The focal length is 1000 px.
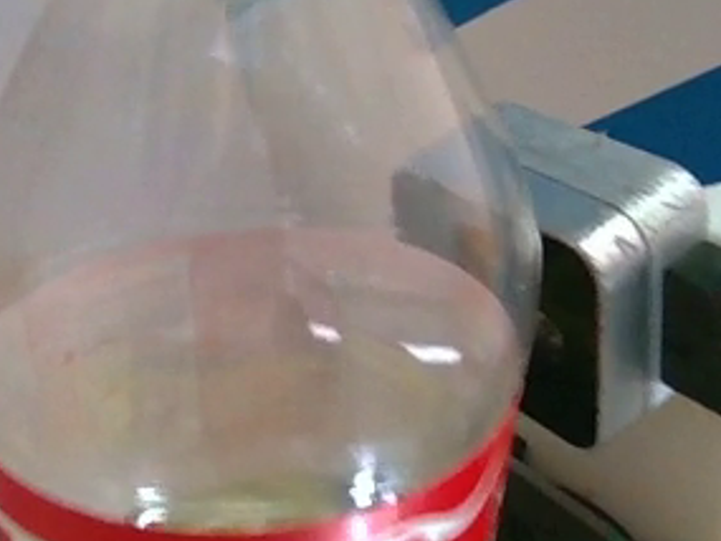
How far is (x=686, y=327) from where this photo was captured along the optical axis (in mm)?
145

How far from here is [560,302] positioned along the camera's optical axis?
14.6 cm

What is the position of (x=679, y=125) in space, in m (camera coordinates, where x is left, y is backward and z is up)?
(-0.213, -0.721, 0.098)

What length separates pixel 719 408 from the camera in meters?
0.15

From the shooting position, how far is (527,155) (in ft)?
0.50

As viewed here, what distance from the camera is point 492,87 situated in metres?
0.77

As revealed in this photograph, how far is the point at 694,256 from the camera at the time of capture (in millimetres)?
142

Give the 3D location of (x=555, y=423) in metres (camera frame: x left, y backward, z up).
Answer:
(-0.030, -0.163, -0.024)

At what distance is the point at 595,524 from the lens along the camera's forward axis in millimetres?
175

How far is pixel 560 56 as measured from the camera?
2.468ft
